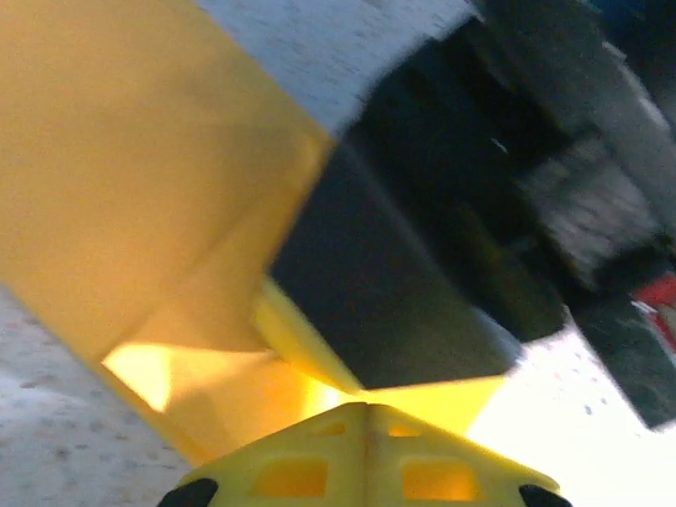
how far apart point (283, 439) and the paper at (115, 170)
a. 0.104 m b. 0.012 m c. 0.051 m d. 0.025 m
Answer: a.
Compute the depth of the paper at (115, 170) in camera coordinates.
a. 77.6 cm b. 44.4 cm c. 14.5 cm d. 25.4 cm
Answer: c.
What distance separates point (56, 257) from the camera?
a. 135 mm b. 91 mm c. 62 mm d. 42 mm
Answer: a.
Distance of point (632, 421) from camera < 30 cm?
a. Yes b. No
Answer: a.
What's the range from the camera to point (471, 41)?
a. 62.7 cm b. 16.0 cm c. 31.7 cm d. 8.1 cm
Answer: d.
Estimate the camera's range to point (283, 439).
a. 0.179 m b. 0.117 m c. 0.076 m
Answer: c.
